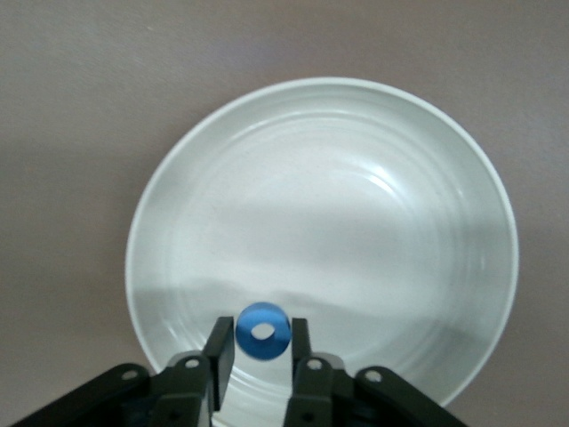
the beige plate located at (x=356, y=179) camera depth (inches): 7.2
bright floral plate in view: No
